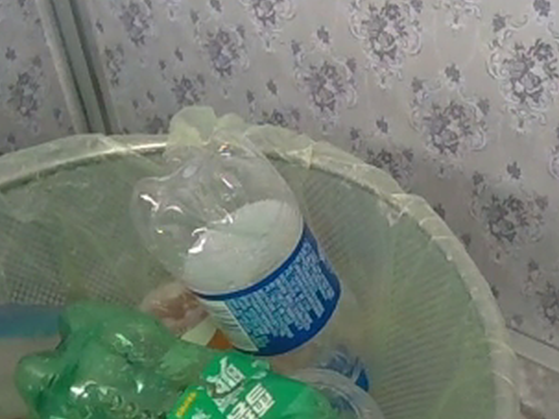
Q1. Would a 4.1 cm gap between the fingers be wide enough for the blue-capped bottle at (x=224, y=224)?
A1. no

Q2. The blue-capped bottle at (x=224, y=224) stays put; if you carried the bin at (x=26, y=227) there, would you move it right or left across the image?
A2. right

